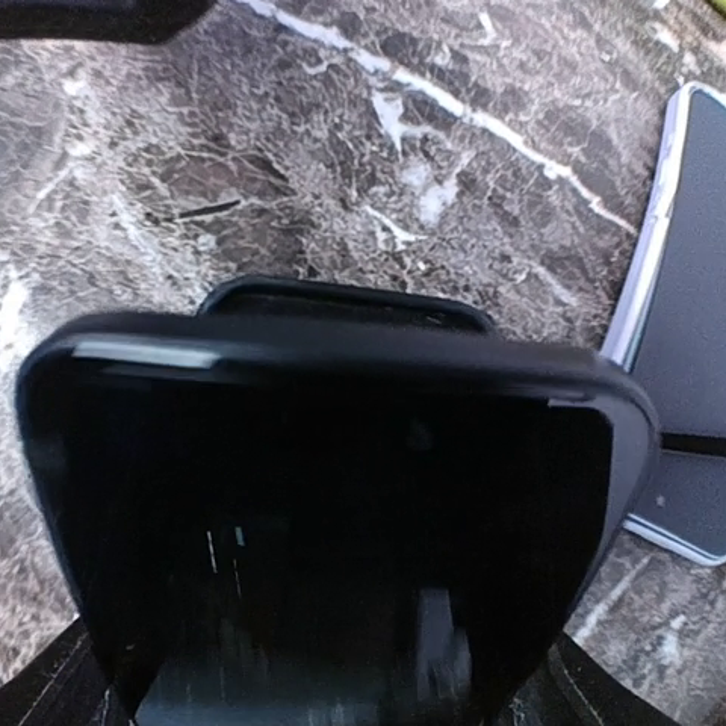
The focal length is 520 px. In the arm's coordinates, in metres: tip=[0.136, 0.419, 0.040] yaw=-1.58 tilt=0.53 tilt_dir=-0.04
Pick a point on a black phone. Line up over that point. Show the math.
Black phone: at (336, 515)
Where the gripper would land: (308, 627)
Error right in the picture ~ 0.003 m
Error up in the picture ~ 0.032 m
Picture right, in the arm's axes = (cos(yaw), sin(yaw)) = (cos(-1.58), sin(-1.58)) = (-0.009, -1.000)
Picture up, in the arm's axes = (-sin(yaw), cos(yaw)) = (1.000, -0.009)
Move = error right * picture right + error up * picture up = 0.003 * (-0.009, -1.000) + 0.032 * (1.000, -0.009) = (0.032, -0.003) m
New position = tip + move = (0.136, 0.419) + (0.032, -0.003) = (0.168, 0.416) m
Distance to move = sqrt(0.032**2 + (-0.003)**2) = 0.032 m
Already lined up (within 0.02 m)? 0.032 >= 0.02, so no
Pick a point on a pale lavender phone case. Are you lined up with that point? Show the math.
Pale lavender phone case: at (722, 348)
Where the gripper would land: (308, 627)
Error right in the picture ~ 0.122 m
Error up in the picture ~ 0.057 m
Picture right, in the arm's axes = (cos(yaw), sin(yaw)) = (cos(-1.58), sin(-1.58)) = (-0.009, -1.000)
Picture up, in the arm's axes = (-sin(yaw), cos(yaw)) = (1.000, -0.009)
Move = error right * picture right + error up * picture up = 0.122 * (-0.009, -1.000) + 0.057 * (1.000, -0.009) = (0.056, -0.123) m
New position = tip + move = (0.136, 0.419) + (0.056, -0.123) = (0.192, 0.296) m
Distance to move = sqrt(0.056**2 + (-0.123)**2) = 0.135 m
Lined up (within 0.02 m)? 0.135 >= 0.02, so no
